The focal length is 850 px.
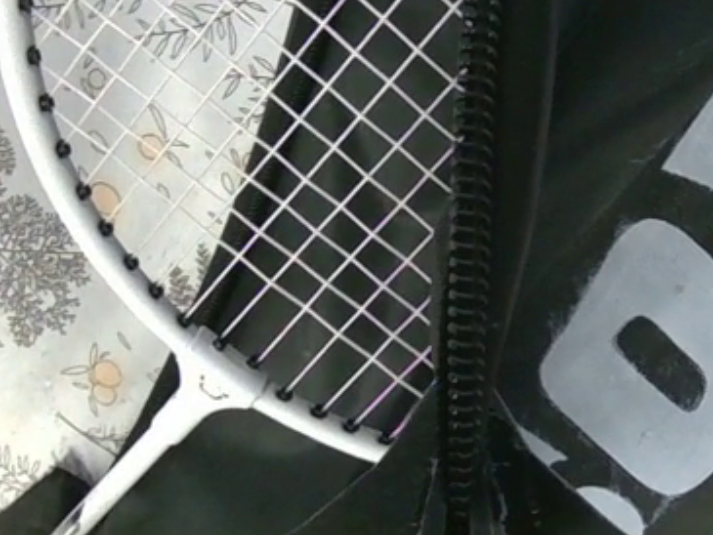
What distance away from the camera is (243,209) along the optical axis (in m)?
0.272

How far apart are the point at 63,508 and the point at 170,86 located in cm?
15.0

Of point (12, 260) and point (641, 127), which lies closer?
point (641, 127)

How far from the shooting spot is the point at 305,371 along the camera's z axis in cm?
27.3

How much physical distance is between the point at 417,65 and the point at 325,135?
0.035 metres

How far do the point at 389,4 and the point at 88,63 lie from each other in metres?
0.098

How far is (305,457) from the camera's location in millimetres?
275

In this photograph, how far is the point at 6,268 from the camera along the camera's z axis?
29.9 cm

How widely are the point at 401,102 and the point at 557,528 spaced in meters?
0.185

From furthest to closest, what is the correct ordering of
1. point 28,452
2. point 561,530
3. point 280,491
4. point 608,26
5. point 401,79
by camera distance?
1. point 28,452
2. point 280,491
3. point 401,79
4. point 608,26
5. point 561,530

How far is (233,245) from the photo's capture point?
27.6cm

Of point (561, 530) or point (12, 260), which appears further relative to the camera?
point (12, 260)

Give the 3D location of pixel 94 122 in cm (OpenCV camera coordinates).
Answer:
(-8.1, -4.6, 28.0)

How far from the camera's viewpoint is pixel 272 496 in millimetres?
279

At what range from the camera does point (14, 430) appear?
0.312m

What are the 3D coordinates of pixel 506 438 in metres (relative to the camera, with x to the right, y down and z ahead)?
(0.020, 0.023, 0.111)

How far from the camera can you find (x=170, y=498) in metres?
0.284

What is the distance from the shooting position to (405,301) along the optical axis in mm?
260

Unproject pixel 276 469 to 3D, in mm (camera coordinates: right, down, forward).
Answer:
(-25, 66, 278)

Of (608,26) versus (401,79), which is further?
(401,79)

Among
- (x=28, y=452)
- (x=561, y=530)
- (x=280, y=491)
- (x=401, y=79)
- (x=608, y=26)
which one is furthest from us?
(x=28, y=452)

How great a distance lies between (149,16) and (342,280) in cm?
9.9

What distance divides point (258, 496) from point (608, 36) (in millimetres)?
179
